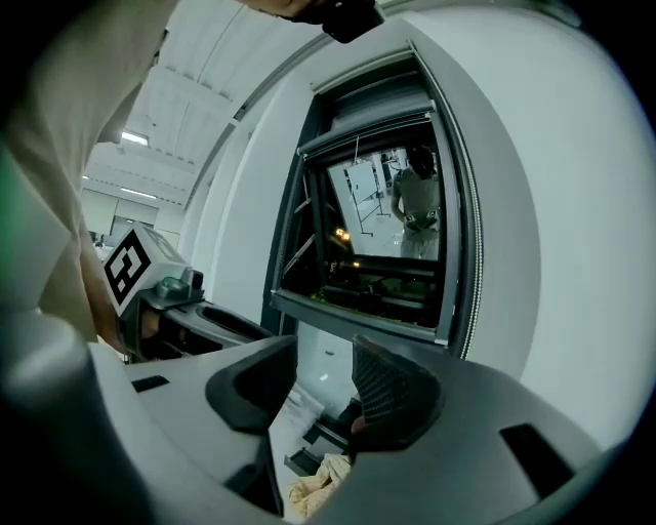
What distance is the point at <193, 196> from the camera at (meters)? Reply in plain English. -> The point at <193, 196> sits about 3.262 m away.
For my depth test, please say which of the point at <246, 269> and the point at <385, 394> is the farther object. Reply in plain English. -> The point at <246, 269> is further.
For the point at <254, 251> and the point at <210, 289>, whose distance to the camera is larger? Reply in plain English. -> Looks like the point at <254, 251>.
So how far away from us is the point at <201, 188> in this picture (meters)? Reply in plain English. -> 2.365 m.
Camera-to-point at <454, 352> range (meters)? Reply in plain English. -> About 0.267 m.
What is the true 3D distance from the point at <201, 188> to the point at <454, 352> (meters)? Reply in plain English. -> Straight line: 3.770 m.
